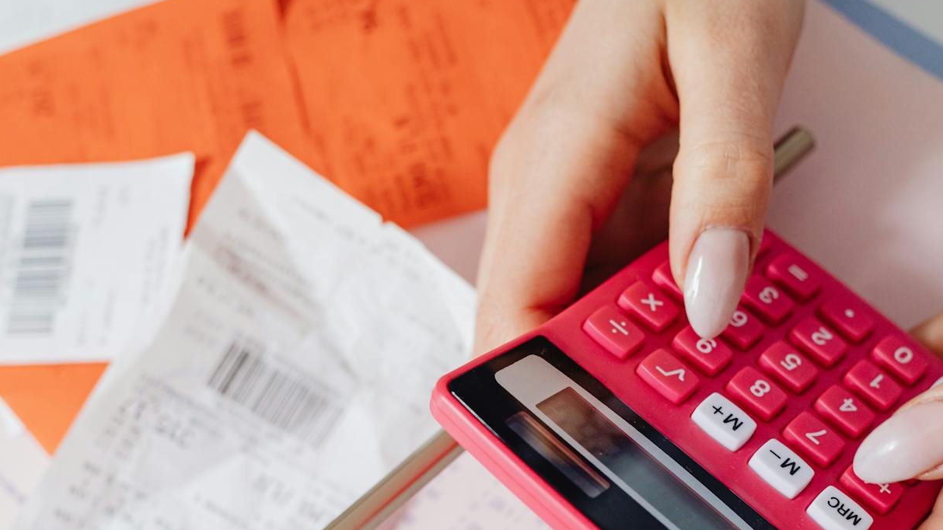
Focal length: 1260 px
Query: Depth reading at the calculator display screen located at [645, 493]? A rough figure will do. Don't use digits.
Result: Twenty-two centimetres
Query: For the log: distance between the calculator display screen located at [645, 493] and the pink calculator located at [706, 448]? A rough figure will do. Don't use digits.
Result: Two centimetres
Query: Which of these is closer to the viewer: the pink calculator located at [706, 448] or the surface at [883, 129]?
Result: The pink calculator located at [706, 448]
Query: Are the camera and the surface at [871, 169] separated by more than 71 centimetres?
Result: No
